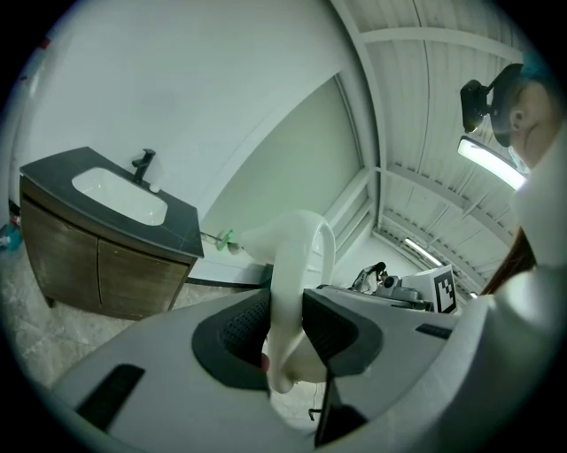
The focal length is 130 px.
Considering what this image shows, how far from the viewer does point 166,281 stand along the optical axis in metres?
0.433

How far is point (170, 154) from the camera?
53.0cm

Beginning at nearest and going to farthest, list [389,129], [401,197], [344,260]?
1. [389,129]
2. [401,197]
3. [344,260]

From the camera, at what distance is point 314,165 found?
1404 millimetres

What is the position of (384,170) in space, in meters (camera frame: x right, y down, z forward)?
(1.673, -0.928, 1.832)

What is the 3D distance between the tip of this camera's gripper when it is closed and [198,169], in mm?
846

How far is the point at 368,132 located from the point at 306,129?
981 millimetres

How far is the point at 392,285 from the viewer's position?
15.2 cm

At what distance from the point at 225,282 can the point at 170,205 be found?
1026 mm

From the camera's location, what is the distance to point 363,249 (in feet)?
14.895

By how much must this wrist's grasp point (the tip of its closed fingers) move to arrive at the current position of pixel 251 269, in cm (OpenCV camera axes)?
(-38.4, 44.0, 132.9)

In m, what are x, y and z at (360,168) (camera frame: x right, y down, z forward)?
(1.305, -0.993, 2.033)

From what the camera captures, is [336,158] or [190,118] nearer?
[190,118]

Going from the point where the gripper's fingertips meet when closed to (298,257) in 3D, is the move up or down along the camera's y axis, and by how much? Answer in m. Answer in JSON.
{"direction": "up", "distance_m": 0.029}

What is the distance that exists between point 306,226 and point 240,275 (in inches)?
58.58

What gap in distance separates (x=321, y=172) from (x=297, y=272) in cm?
165.2

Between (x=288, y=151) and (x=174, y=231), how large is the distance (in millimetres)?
1076

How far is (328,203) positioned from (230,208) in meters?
1.482

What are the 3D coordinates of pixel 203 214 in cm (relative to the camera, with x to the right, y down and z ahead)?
(-55.1, -7.6, 82.3)

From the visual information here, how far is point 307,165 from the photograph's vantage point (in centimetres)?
135.7

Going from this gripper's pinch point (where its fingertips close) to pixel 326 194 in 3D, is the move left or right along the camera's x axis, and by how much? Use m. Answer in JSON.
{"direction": "right", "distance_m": 0.595}

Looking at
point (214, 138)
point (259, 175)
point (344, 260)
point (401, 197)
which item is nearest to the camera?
point (214, 138)

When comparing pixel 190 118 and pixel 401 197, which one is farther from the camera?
pixel 401 197

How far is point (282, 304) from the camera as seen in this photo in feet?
0.308

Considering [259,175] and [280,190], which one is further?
[280,190]

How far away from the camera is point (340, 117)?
1.208 m

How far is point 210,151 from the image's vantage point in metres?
0.654
